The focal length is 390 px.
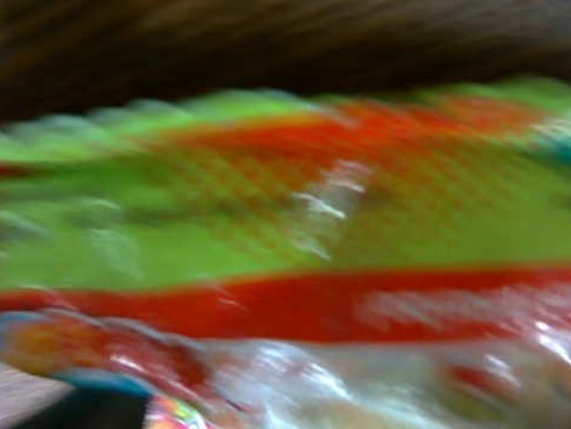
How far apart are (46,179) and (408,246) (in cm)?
6.2

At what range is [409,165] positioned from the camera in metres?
0.064

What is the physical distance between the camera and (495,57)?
5.9 centimetres

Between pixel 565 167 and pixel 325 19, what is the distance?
0.155ft

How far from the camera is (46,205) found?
0.221 feet

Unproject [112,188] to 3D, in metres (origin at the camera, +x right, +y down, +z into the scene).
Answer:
(-0.029, -0.004, 0.066)

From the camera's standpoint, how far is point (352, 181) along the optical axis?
0.212 feet

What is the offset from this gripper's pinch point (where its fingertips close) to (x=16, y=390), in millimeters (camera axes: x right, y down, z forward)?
(-79, 14, 15)

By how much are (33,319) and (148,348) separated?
23 mm

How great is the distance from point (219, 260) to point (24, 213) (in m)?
0.034

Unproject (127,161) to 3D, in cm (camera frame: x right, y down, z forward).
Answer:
(-2.6, -0.9, 6.5)

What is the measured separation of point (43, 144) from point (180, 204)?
0.92 inches

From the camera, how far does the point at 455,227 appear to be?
0.216 ft

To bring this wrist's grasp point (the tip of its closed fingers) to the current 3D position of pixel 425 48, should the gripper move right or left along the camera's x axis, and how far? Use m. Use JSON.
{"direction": "right", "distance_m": 0.016}

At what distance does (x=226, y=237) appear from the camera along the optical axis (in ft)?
0.225

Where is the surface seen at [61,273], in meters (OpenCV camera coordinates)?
(-0.041, 0.011, 0.073)

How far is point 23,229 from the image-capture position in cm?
7.0

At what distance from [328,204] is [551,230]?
0.040m

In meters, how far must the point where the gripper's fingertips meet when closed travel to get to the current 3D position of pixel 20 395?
0.082

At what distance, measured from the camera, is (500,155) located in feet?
0.205

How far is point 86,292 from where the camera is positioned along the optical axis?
7.3cm
